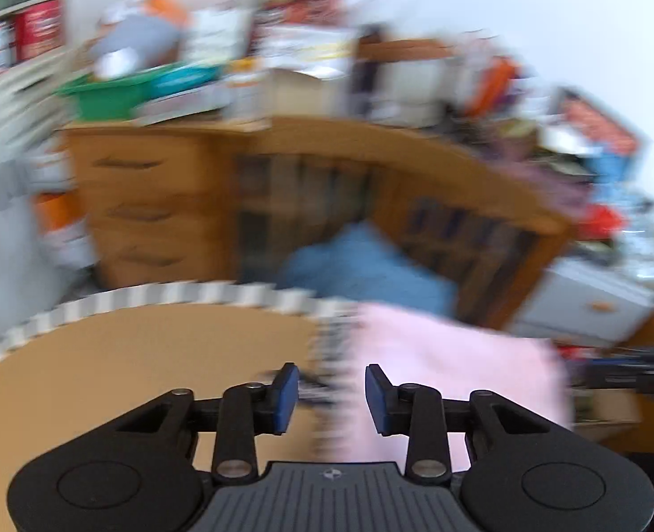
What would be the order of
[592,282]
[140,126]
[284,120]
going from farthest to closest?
[592,282], [140,126], [284,120]

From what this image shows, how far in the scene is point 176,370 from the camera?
0.988 ft

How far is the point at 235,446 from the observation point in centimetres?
6.4

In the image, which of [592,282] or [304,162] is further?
[592,282]

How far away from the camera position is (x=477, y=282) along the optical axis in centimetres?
74.9

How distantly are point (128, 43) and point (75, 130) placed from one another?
0.24 meters

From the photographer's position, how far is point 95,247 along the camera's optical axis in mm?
858

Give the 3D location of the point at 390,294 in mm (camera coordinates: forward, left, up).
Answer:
(493, -95, -42)

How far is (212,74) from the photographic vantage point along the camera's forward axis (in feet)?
1.81

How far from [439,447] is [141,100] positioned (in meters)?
0.74

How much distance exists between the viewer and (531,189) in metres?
0.44

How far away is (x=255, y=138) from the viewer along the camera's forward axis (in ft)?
1.96

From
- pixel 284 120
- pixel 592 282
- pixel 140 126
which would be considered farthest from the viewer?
pixel 592 282

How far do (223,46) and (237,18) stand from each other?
70mm

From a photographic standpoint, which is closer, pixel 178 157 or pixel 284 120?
pixel 284 120

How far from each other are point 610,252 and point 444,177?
1.810 ft

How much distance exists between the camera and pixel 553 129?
45.3cm

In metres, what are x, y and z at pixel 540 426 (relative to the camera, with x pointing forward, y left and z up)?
(0.066, -0.056, -0.041)

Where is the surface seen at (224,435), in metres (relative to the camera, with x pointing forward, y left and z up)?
(0.068, 0.024, -0.039)

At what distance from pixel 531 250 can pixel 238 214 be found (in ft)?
2.22

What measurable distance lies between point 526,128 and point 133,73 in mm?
793

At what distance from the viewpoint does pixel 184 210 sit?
723mm
